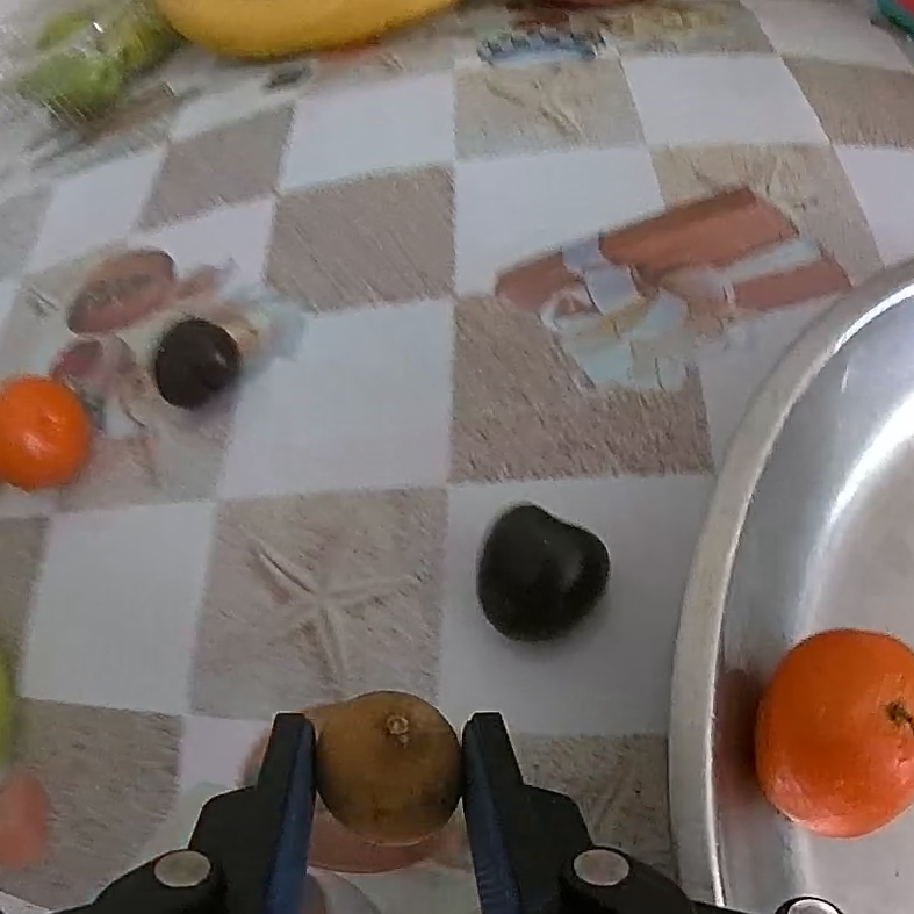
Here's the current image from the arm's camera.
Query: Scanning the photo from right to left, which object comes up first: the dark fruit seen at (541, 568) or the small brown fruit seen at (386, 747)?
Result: the dark fruit
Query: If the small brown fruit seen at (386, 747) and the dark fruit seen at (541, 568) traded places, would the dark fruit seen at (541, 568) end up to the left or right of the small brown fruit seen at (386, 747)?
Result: left
